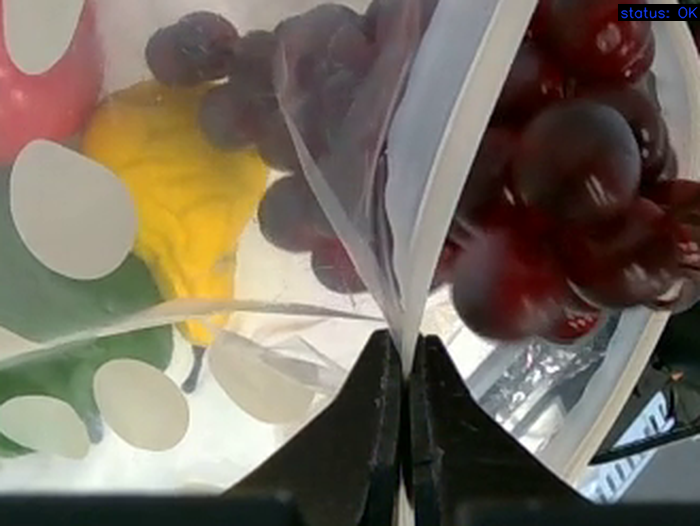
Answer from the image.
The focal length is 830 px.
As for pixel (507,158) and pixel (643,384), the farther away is pixel (643,384).
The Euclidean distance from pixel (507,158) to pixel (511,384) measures 355 millimeters.
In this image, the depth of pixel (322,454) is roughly 89 millimeters.
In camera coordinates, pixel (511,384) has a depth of 480 millimeters.
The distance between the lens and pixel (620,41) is 154 millimeters.
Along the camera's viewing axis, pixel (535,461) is 87 millimeters out.
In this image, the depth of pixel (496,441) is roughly 93 millimeters.
